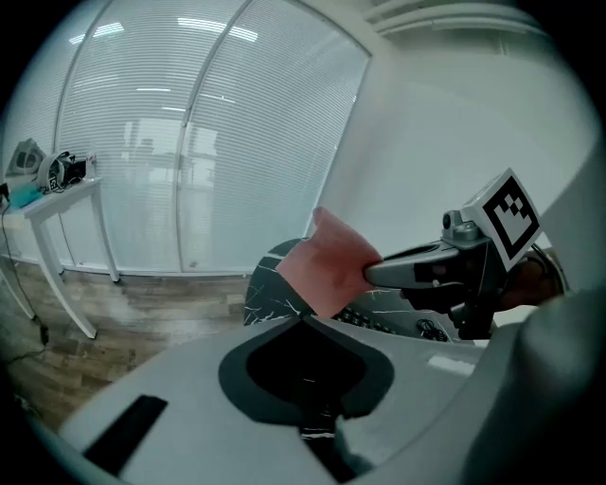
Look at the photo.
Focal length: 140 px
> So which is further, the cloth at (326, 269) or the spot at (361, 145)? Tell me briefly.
It's the spot at (361, 145).
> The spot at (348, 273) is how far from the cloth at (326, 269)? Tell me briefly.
0.028 meters
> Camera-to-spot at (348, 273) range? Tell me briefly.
Approximately 0.163 meters.
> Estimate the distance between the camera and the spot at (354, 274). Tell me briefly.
About 0.163 meters from the camera.
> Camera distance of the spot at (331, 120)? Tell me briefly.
Close to 0.914 meters.
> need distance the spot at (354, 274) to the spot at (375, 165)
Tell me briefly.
About 1.263 meters apart.
